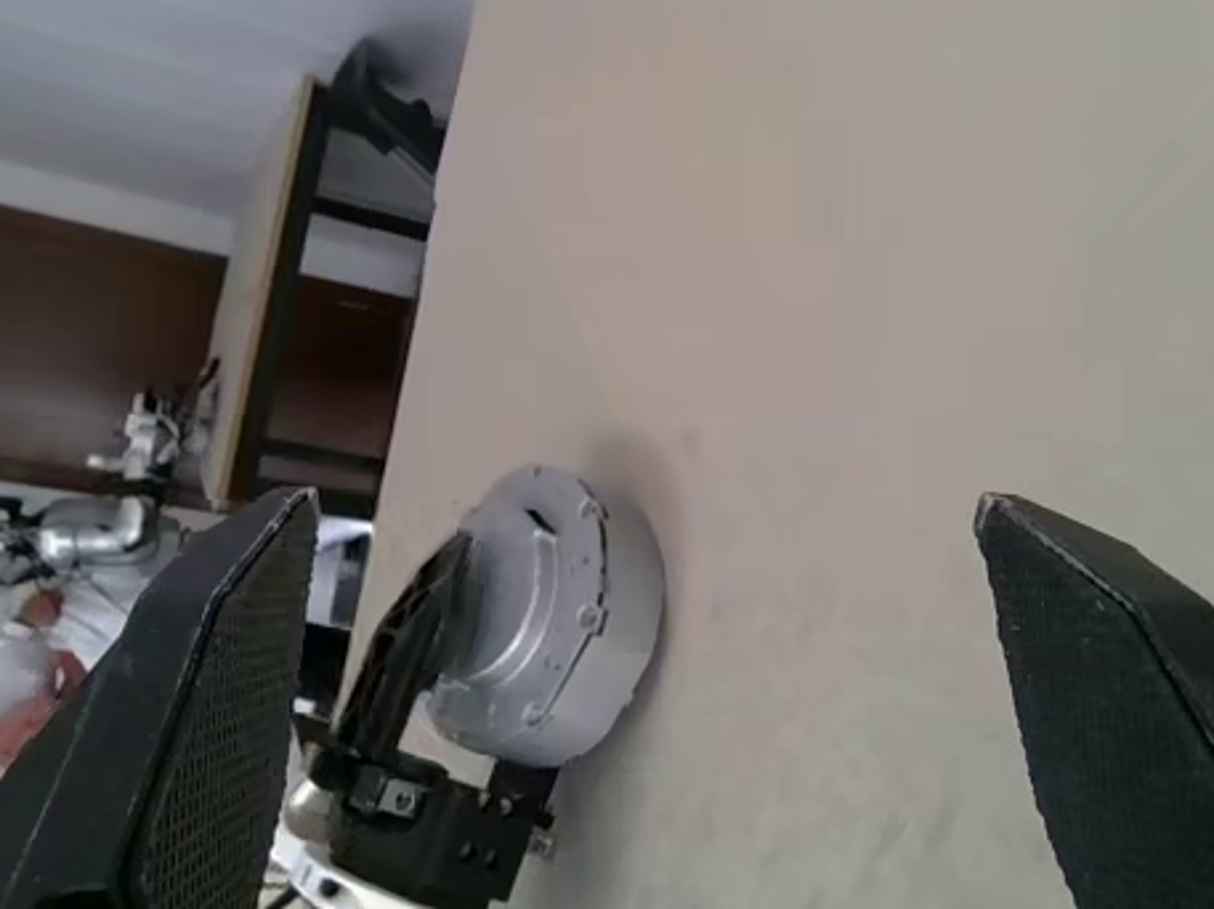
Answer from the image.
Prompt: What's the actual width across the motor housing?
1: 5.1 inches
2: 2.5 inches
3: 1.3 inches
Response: 2

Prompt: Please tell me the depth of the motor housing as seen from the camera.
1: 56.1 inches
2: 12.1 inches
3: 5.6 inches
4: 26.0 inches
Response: 2

